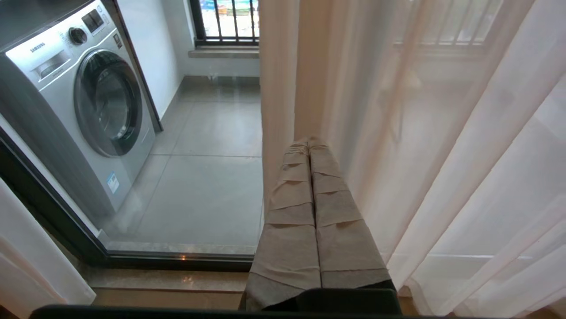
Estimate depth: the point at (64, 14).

about 1.02 m

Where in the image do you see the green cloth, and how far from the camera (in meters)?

not found

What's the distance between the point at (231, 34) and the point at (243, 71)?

about 0.25 m

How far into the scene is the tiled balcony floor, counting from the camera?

about 1.51 m

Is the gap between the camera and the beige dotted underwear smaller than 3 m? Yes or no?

no beige dotted underwear in this image

